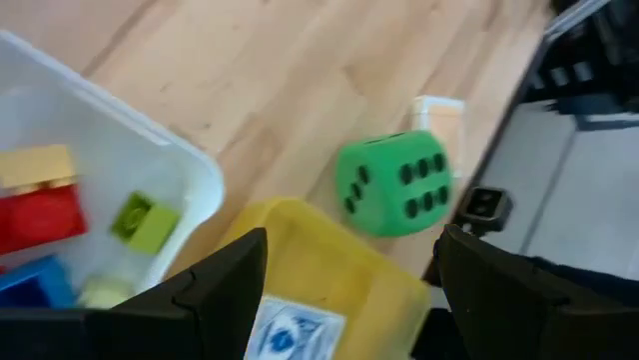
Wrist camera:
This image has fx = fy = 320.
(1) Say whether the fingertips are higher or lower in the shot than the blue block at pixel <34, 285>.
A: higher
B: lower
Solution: A
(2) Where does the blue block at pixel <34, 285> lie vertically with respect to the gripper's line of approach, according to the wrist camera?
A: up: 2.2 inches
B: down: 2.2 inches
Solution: B
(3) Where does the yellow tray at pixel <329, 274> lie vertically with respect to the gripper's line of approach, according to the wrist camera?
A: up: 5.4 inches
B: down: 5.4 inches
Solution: B
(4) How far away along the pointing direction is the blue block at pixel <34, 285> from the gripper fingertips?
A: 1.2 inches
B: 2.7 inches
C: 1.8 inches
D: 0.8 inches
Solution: C
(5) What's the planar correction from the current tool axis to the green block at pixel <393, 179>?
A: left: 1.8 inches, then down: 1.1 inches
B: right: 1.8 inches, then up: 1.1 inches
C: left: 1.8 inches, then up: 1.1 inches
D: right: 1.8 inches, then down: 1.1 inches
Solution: D
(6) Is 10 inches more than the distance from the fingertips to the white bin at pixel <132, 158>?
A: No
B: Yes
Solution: B
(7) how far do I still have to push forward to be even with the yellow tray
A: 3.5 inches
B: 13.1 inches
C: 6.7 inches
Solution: C
